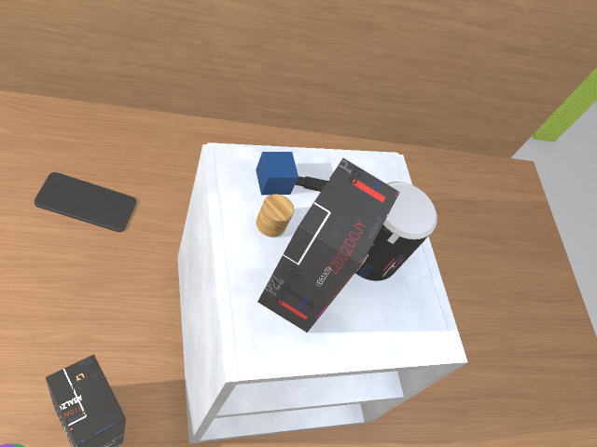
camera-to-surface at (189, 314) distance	823 millimetres.
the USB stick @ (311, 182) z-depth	728 millimetres.
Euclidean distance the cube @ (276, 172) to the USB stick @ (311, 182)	63 millimetres.
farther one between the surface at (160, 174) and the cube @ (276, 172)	The surface at (160, 174).
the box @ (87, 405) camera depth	674 millimetres.
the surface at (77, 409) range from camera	669 millimetres.
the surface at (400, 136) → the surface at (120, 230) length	707 millimetres.
